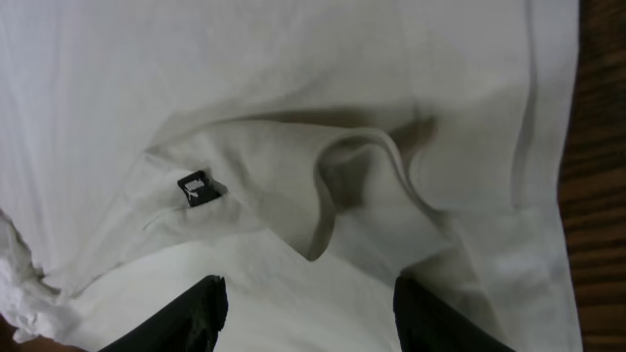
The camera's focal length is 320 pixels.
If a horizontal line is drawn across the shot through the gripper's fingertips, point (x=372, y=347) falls below it.
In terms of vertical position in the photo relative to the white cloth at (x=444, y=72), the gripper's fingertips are further down.
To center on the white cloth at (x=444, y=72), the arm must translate right.
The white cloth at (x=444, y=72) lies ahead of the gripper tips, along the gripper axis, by 0.3 inches.
